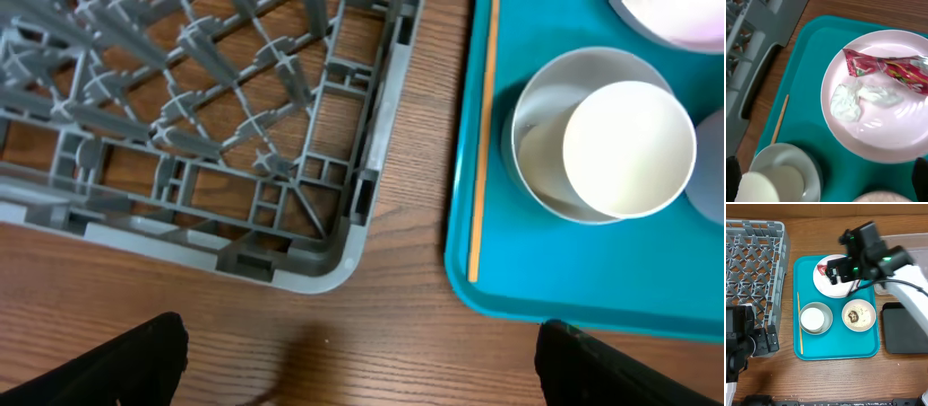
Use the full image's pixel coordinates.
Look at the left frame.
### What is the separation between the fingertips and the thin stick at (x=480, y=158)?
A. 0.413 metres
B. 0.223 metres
B

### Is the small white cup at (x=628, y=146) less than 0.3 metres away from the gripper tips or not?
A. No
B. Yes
B

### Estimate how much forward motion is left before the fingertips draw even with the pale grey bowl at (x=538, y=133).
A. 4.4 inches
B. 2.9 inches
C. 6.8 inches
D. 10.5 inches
C

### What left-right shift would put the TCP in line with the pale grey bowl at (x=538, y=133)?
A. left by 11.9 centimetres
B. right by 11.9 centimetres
B

